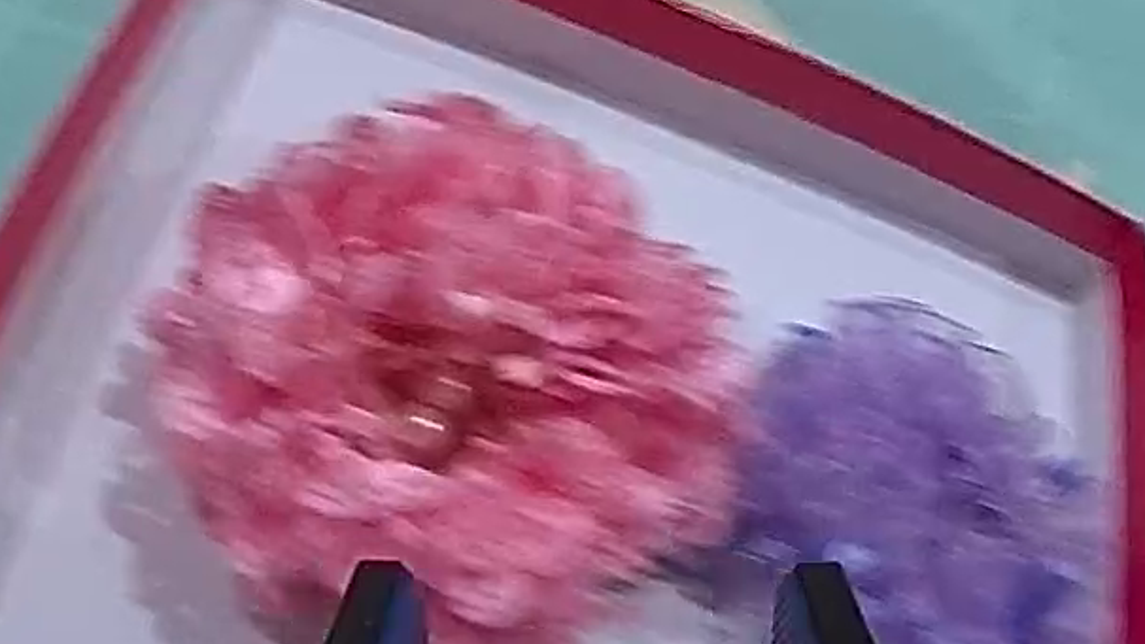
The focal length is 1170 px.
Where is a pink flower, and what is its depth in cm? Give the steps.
Pixel: (441, 382)
Edge pixels: (255, 170), (612, 592)
Size in pixels = sqrt((612 - 255)^2 + (592 - 170)^2) = 553 px
Actual size: about 7.9 cm
Distance = focal length * actual size / size in pixels = 1170 * 7.9 / 553 = 16.7 cm
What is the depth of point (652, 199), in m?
0.23
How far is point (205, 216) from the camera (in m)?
0.16
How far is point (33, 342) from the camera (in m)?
0.17
